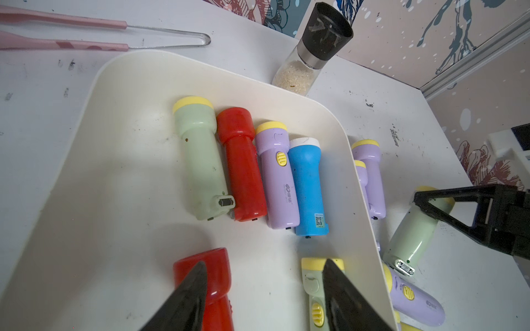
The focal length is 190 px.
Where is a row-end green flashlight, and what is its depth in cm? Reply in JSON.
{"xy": [200, 160], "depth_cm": 18.7}
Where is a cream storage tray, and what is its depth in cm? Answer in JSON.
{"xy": [129, 171], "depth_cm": 18.7}
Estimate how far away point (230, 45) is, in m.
0.335
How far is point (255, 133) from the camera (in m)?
0.241
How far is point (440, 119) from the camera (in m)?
0.659
